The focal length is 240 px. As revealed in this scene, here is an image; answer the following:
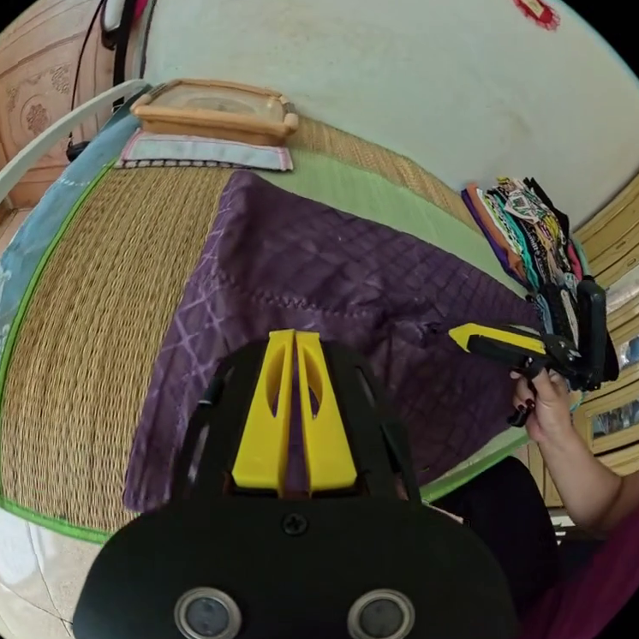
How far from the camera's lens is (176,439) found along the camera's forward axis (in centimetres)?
17.1

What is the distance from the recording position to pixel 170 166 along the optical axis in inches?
13.44

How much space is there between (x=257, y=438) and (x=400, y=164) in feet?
3.29

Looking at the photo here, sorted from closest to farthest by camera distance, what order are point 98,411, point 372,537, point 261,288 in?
point 372,537 < point 98,411 < point 261,288

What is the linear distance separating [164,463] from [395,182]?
0.83 metres

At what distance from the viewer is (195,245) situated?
11.51 inches

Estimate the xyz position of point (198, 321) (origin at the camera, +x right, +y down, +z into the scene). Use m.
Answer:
(-0.125, 0.000, 0.229)

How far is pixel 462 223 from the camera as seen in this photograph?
2.590 feet

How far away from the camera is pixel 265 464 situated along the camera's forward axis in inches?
2.36

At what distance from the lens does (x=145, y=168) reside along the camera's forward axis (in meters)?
0.32

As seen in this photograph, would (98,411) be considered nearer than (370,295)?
Yes

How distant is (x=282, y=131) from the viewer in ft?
1.39

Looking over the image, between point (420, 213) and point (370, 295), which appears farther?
point (420, 213)

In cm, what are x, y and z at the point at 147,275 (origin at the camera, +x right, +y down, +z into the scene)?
(-20.6, -5.8, 24.4)

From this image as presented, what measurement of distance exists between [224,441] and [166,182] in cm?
43.9

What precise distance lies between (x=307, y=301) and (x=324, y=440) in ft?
0.78

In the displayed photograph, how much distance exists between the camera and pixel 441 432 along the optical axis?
29.2 centimetres

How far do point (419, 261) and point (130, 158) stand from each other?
0.61 m

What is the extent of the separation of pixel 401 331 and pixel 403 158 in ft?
2.88

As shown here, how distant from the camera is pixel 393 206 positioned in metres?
0.57

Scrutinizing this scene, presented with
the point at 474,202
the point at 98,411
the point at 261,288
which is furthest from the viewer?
the point at 474,202

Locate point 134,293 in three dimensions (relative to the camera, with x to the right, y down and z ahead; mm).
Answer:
(-213, -35, 227)

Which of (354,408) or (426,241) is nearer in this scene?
(354,408)
